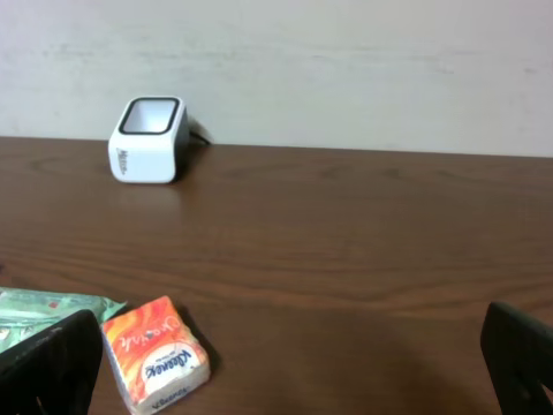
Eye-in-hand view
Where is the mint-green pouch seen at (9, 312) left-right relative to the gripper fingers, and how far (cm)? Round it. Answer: left: 20 cm
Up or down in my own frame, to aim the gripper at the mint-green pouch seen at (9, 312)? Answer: down
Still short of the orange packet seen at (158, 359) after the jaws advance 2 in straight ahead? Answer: yes
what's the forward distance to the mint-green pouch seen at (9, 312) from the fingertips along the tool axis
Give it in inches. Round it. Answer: approx. 6 in
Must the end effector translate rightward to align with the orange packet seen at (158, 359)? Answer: no
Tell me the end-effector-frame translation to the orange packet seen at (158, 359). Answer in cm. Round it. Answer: left: 8 cm, down: 12 cm, forward: 10 cm
